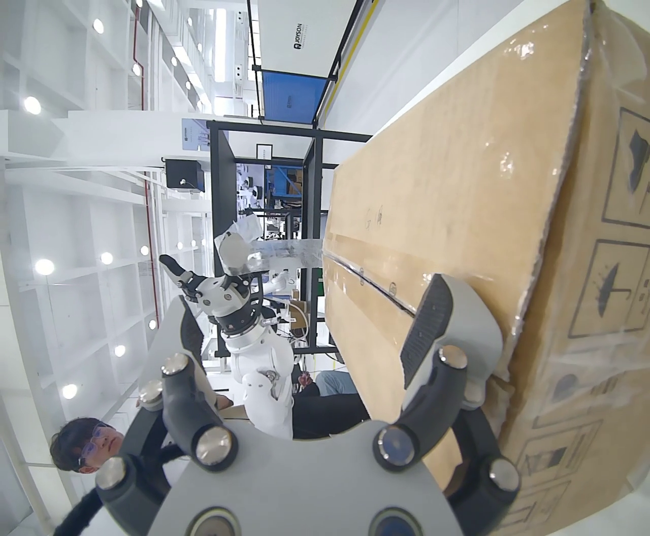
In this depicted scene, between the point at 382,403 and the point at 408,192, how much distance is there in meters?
0.150

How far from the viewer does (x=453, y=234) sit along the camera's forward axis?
0.107 meters

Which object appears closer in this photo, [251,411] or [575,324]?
[575,324]

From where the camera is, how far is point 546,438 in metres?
0.094

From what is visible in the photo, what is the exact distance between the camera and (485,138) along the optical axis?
92 millimetres

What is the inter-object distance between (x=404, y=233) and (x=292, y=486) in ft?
0.442

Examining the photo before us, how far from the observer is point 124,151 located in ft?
9.941

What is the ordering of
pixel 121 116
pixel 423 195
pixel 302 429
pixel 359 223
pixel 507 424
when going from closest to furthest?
1. pixel 507 424
2. pixel 423 195
3. pixel 359 223
4. pixel 302 429
5. pixel 121 116

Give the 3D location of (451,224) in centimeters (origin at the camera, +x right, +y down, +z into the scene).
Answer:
(6.0, -2.1, 10.9)

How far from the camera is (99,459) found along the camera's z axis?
783 mm

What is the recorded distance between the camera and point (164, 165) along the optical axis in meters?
3.320

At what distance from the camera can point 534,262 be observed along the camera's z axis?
0.074 meters

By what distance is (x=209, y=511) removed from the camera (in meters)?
0.047

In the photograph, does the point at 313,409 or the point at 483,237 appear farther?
the point at 313,409

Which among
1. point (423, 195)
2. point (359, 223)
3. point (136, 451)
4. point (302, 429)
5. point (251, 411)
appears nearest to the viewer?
point (136, 451)

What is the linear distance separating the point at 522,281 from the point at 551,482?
0.363ft

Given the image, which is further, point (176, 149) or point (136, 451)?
point (176, 149)

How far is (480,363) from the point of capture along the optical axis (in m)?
0.076

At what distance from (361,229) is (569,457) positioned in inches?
7.58

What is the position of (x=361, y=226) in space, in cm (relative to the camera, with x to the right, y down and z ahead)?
(4.1, -4.1, 23.1)

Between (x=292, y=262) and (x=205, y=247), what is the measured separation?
6.174m

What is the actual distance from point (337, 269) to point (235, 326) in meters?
0.187

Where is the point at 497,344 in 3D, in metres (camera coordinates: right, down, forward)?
(0.057, 0.023, 0.077)
